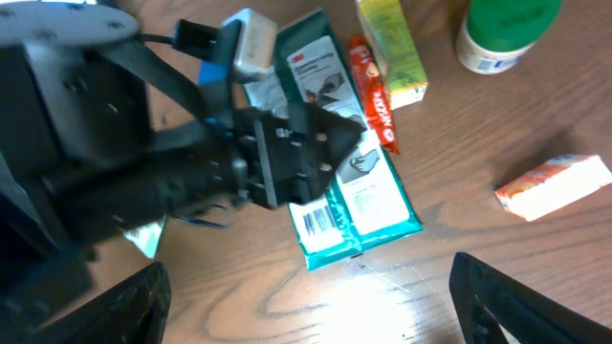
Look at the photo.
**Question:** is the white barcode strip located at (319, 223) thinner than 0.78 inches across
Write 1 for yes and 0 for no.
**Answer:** 0

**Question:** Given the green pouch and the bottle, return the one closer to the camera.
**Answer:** bottle

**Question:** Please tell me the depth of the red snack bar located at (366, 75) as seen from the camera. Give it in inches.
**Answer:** 14.1

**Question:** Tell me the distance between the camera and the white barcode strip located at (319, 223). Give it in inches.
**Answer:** 14.5

